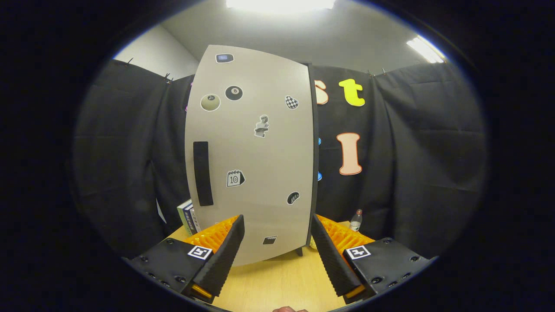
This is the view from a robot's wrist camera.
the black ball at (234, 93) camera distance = 28 cm.
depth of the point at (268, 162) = 35 cm.
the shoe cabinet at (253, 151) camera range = 33 cm.
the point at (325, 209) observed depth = 90 cm.
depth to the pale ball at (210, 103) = 25 cm.
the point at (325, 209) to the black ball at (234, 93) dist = 93 cm.
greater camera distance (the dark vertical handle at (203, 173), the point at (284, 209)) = The point at (284, 209).
